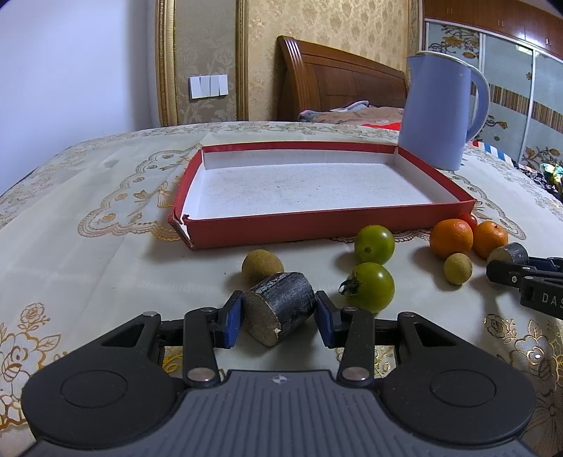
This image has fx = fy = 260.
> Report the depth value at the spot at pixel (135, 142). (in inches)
It's roughly 20.6 inches from the lens.
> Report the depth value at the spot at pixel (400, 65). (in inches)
It's roughly 83.1 inches from the lens.
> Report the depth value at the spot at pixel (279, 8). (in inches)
It's roughly 38.3 inches from the lens.
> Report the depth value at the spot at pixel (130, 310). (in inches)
It's roughly 6.2 inches from the lens.
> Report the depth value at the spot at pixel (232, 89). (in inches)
It's roughly 39.3 inches from the lens.
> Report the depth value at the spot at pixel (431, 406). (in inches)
It's roughly 1.7 inches from the lens.
